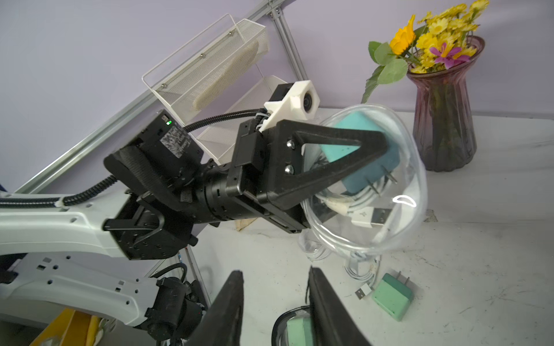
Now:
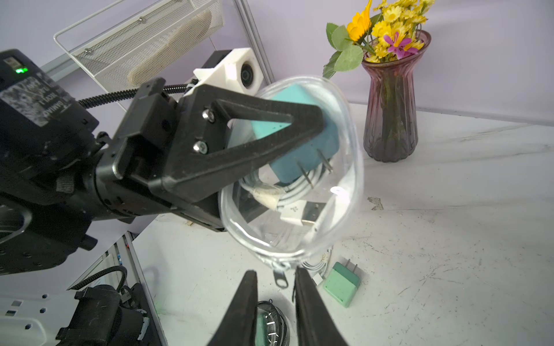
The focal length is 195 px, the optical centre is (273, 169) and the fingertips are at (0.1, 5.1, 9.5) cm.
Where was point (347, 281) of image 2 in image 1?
[399, 293]
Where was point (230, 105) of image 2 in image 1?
[305, 134]
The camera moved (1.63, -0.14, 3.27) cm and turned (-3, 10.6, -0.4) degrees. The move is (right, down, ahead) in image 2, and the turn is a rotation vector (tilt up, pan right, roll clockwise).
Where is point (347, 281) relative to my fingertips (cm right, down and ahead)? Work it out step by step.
Match in image 1: (399, 293)
Lens distortion: small
With the camera's turn undone = (399, 293) rotated by (3, -10.6, 0.4) degrees = (349, 269)
Disparity in y = 269 - 281 = -12 px
Pixels from centre = 269 - 169 = 100 px
Depth = (focal length · move down - pixels from centre · move ahead) / disparity = (195 · (-0.14) - 100 · 3.27) / (-12) = (-27.3 - 327) / (-12) = -354.3 / (-12) = 29.5 cm
Right of the camera ≈ 11.3 cm
Down from the camera ≈ 15.9 cm
Offset = (right, down, depth) - fingertips = (11.3, 15.9, 29.5) - (0.1, 5.1, 9.5) = (11.2, 10.8, 20.0) cm
Is that point where the fingertips would close? no
